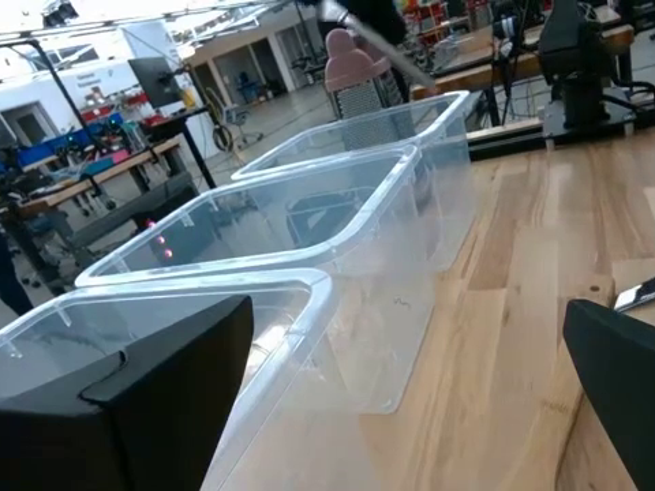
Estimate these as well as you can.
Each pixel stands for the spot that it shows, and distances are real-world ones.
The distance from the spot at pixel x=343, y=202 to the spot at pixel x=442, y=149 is 4.4in.
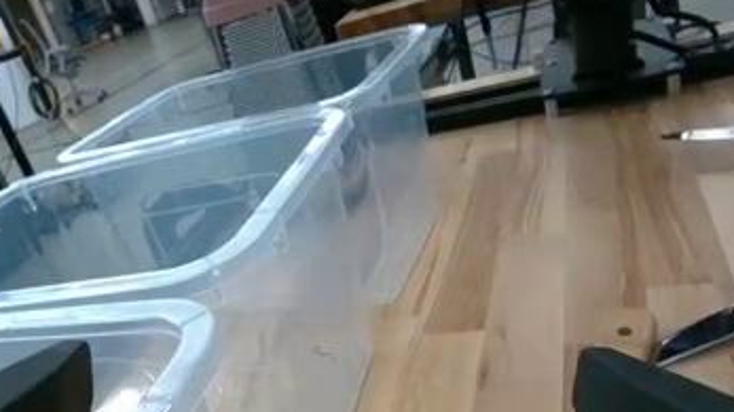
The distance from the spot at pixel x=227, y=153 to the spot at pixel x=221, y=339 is 9.2in.
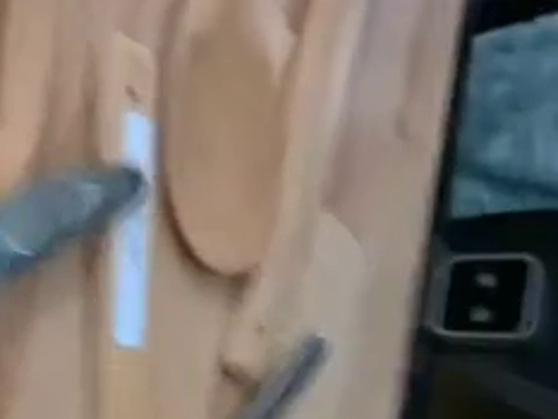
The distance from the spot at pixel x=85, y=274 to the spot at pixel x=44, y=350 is 1.1in.
